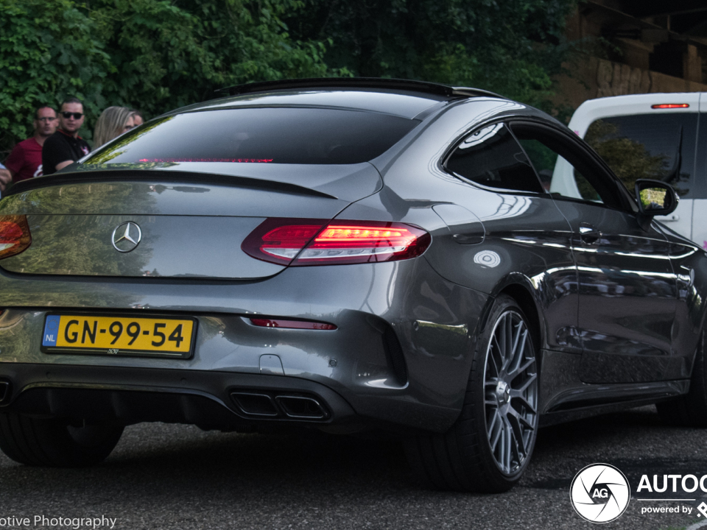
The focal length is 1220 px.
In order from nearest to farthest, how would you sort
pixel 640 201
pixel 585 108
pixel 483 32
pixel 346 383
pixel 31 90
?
pixel 346 383 → pixel 640 201 → pixel 585 108 → pixel 31 90 → pixel 483 32

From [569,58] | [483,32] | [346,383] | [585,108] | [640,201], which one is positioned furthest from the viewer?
[569,58]

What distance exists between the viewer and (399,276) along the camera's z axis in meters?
3.89

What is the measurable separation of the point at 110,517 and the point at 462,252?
4.83ft

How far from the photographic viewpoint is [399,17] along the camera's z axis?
18.7m

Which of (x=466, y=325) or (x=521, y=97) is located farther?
(x=521, y=97)

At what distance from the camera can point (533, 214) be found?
189 inches

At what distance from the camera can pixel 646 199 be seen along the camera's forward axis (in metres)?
6.13

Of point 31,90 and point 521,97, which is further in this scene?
point 521,97

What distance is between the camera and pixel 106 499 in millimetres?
4295

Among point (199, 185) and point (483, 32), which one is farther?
point (483, 32)

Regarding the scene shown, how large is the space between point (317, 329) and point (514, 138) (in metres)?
1.60

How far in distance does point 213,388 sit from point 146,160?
996 mm

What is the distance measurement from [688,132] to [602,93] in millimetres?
22878

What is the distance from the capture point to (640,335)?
561 cm

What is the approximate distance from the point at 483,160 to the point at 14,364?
191 centimetres

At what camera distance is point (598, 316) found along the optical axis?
17.2 feet

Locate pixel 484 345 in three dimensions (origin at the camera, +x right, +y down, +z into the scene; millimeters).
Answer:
(455, 279, 4237)

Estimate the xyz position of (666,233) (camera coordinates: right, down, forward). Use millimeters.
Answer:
(1573, -158, 6178)

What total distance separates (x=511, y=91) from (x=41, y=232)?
1625cm

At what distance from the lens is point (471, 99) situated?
16.1ft

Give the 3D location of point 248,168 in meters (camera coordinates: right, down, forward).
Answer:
(-0.36, -0.33, 4.13)

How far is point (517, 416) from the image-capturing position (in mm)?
4556
